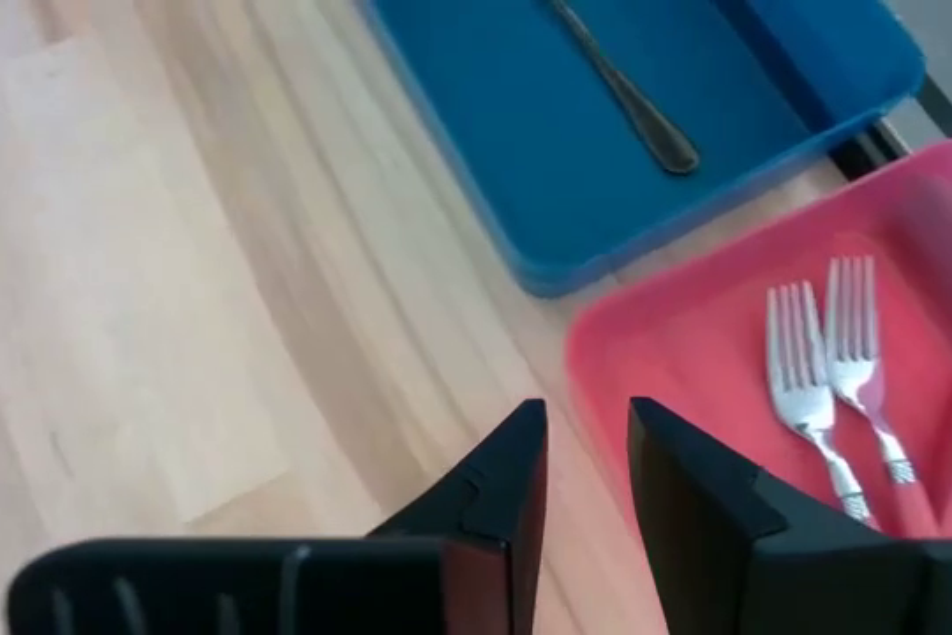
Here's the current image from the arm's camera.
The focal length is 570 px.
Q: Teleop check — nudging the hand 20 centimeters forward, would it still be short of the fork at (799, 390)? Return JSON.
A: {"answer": false}
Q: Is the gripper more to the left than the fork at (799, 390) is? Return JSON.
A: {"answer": true}
